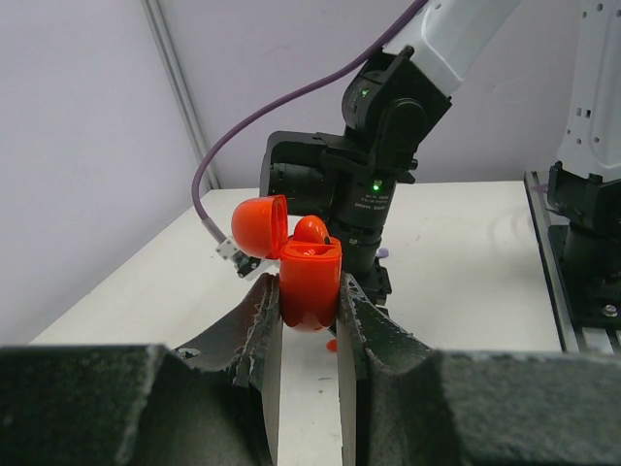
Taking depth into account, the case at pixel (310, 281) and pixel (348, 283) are 15 millimetres apart.
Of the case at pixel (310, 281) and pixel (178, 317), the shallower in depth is the case at pixel (310, 281).
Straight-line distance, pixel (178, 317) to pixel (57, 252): 257 millimetres.
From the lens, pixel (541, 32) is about 613 millimetres away.
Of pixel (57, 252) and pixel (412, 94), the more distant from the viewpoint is pixel (57, 252).
